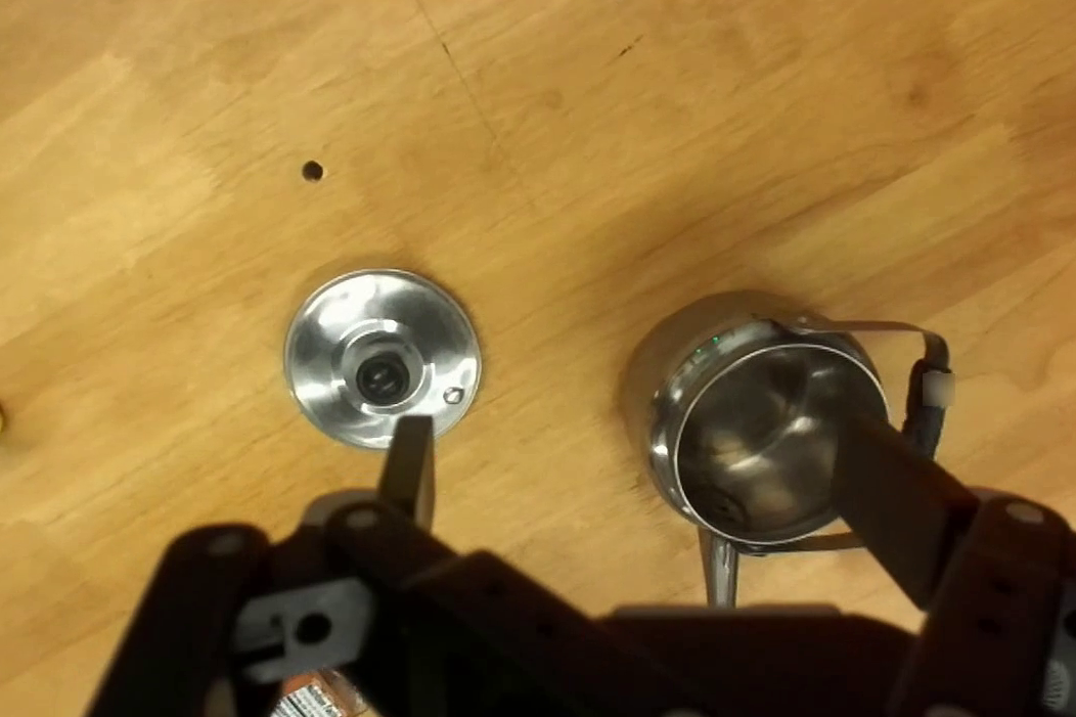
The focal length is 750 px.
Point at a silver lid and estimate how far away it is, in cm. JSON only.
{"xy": [384, 341], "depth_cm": 35.6}
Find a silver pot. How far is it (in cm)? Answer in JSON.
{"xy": [770, 428], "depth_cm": 39.9}
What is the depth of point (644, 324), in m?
0.381
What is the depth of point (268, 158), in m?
0.339
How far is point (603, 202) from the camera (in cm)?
35.9
